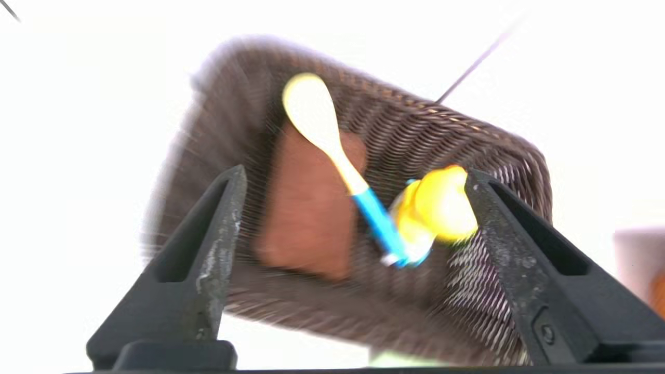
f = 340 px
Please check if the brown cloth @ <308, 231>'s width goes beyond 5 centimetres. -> yep
